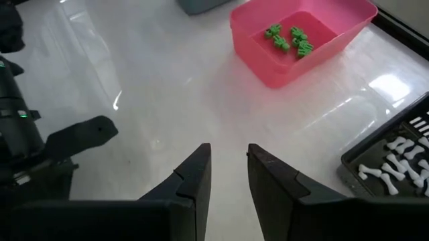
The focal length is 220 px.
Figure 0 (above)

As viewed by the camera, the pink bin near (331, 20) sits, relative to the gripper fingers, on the right.
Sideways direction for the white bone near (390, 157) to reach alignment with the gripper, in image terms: left.
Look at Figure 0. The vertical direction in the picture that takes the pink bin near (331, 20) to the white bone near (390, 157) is down.
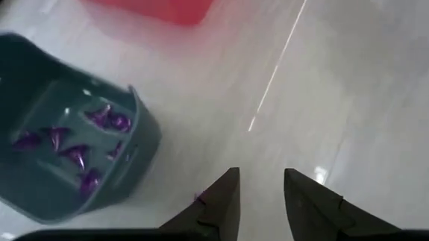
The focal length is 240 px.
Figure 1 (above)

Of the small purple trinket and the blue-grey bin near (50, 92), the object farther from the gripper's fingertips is the blue-grey bin.
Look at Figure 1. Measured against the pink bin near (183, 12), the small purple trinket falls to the left in the image.
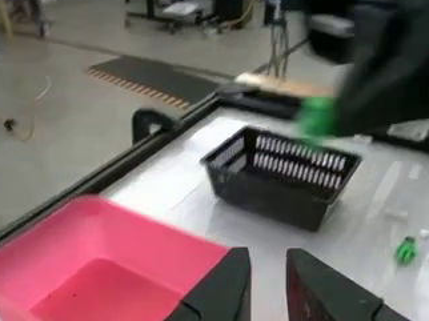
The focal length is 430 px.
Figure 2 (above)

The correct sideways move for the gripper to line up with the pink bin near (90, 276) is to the left.
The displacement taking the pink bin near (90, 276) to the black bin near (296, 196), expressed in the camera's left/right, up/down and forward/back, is 0.197 meters to the right, 0.075 meters up and 0.033 meters forward.
